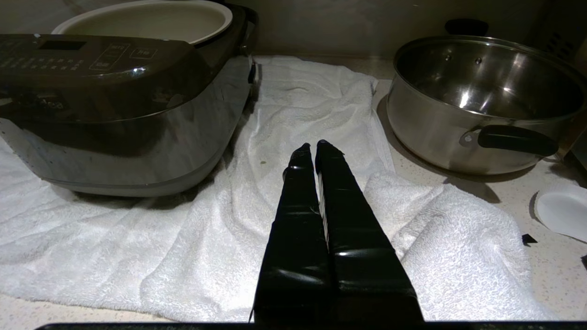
Prompt: How much farther away does the surface at x=347, y=99 sit than the surface at x=81, y=244?
a. 8.2 cm
b. 12.5 cm
c. 5.3 cm
d. 19.0 cm
Response: d

Prompt: I'd like the distance from the camera to the surface at x=158, y=137.
a. 29.8 cm
b. 57.2 cm
Response: a

Prompt: Figure out whether the surface at x=431, y=55 or the surface at x=480, y=138 is nearer the camera.
a. the surface at x=431, y=55
b. the surface at x=480, y=138
Response: b

Prompt: Can you tell how far the surface at x=293, y=21 is from the camera?
a. 13.1 cm
b. 28.5 cm
c. 62.0 cm
Response: c

